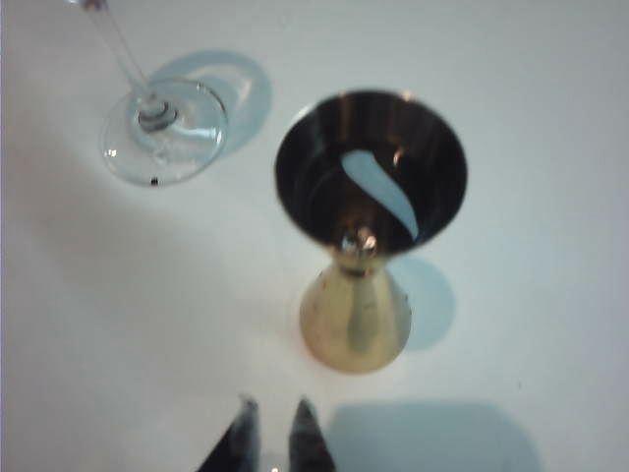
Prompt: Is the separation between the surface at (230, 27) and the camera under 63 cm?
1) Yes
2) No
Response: 1

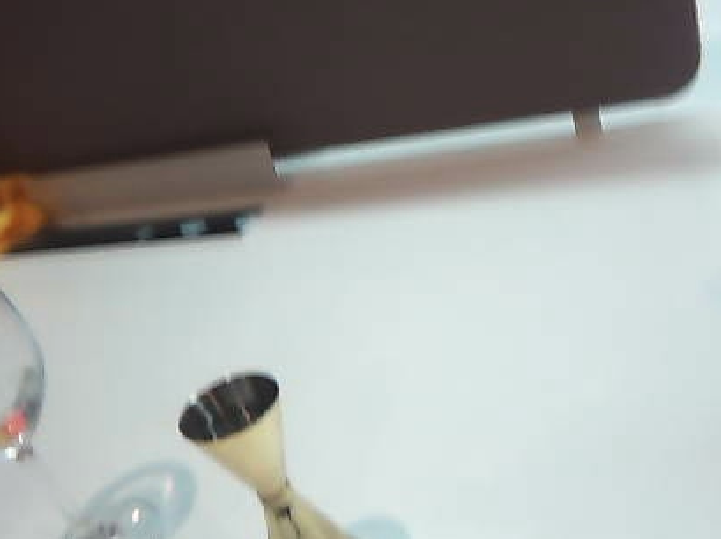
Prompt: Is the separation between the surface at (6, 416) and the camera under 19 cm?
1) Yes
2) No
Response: 2

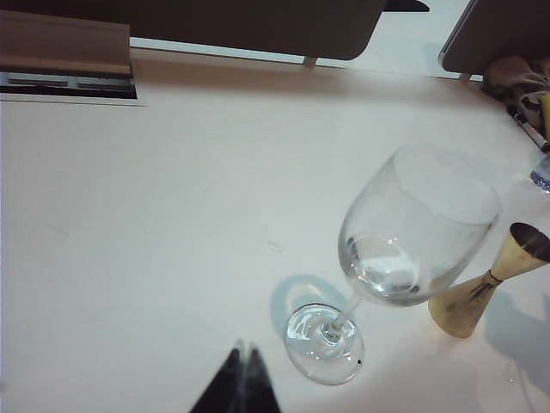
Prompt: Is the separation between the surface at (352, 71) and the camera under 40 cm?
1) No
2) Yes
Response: 1

